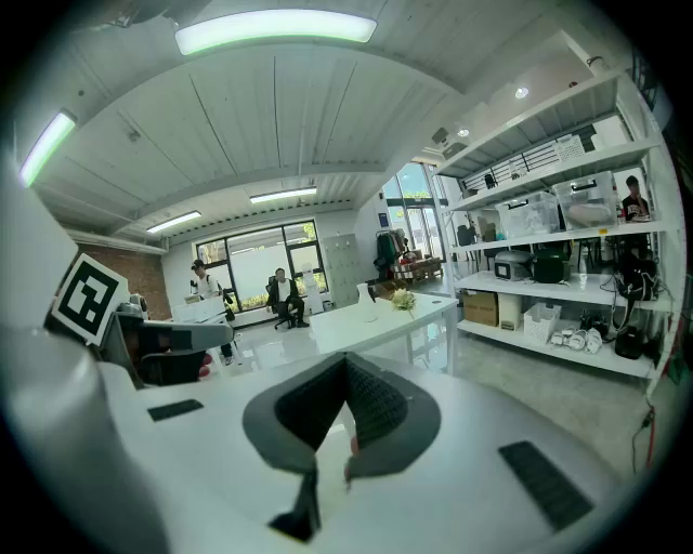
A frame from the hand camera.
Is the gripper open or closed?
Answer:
Partly open, with the tips close together.
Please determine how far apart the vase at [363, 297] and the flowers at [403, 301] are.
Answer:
0.24 m.
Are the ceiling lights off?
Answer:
No, they are on.
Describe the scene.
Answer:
A fisheye view shows a bright indoor room with a white ceiling, long ceiling lights and large windows. White tables stand in the middle, and a white shelving unit on the right holds bins, boxes and other items. A few people are in the background, including one seated near the window.
